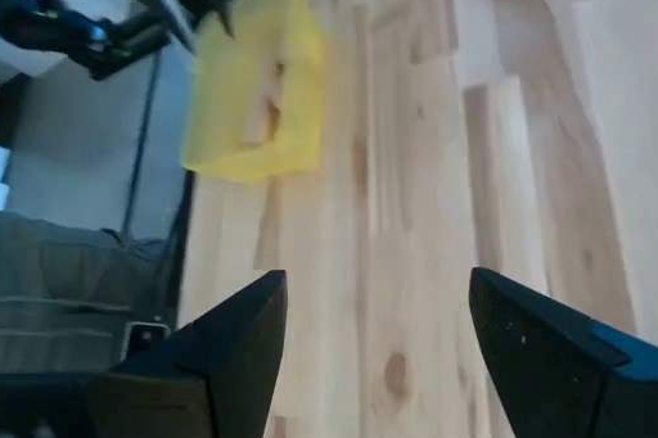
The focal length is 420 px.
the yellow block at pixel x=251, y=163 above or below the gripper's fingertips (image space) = above
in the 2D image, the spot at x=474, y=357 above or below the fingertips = below
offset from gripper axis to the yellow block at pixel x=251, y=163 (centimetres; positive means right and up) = [-10, -4]
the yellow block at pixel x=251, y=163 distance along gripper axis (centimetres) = 28
